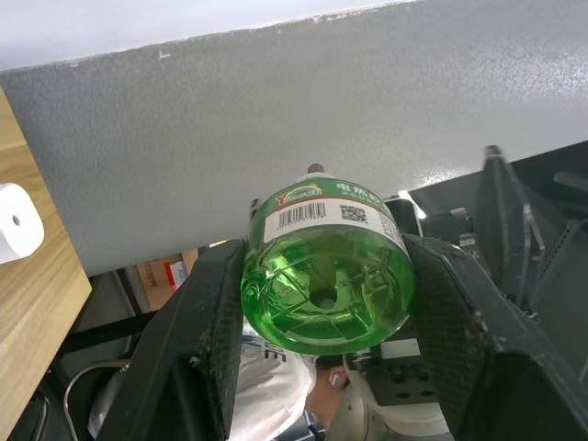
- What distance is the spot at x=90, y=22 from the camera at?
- I'd say 19.9 in.
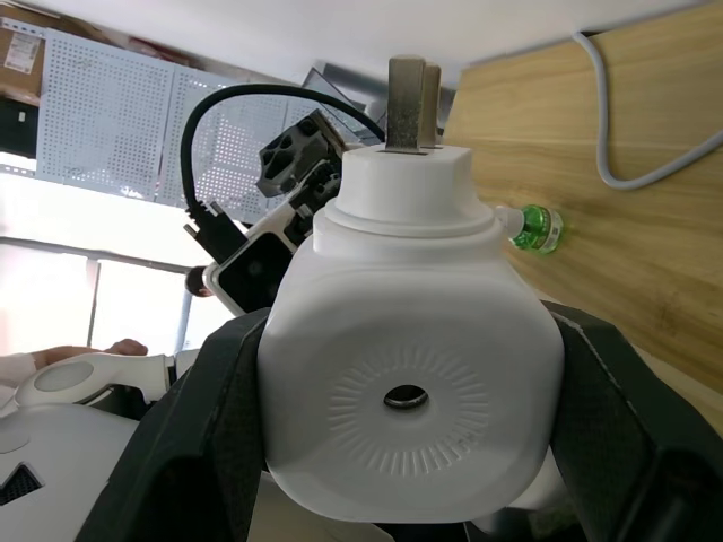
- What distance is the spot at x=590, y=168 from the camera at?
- I'd say 15.8 in.
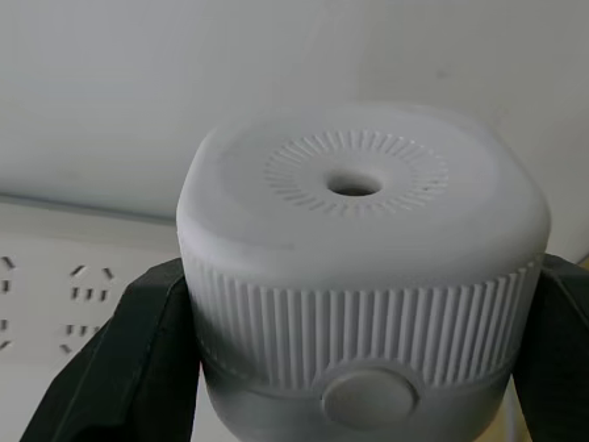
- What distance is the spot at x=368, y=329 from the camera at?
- I'd say 2.7 in.
